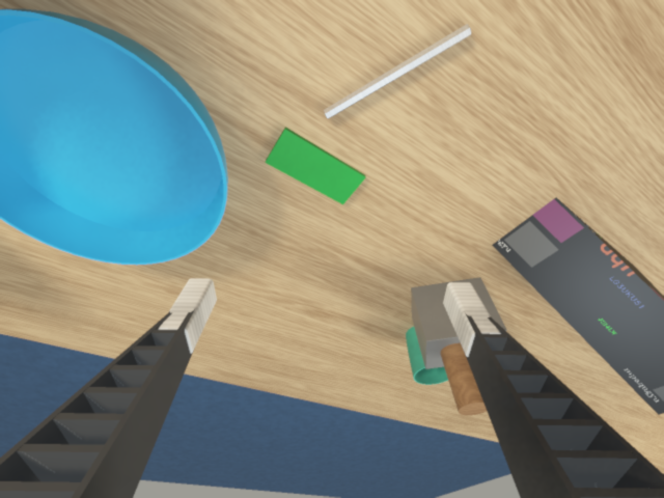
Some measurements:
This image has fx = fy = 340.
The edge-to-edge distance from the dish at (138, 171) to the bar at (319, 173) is 0.023 metres.
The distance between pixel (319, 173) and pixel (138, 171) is 0.113 metres.
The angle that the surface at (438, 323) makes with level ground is 90°.
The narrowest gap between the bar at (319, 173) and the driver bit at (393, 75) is 0.018 metres.
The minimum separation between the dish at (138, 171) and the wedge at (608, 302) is 0.208 metres.
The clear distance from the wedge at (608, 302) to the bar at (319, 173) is 0.128 metres.
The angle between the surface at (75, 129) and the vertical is 90°.
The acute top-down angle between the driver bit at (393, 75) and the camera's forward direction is 63°.
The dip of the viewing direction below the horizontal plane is 47°.
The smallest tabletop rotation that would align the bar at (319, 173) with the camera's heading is 53°.
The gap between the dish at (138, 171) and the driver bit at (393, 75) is 0.060 metres.
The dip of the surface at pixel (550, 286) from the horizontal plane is 39°.
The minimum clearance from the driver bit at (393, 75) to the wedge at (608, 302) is 0.139 metres.
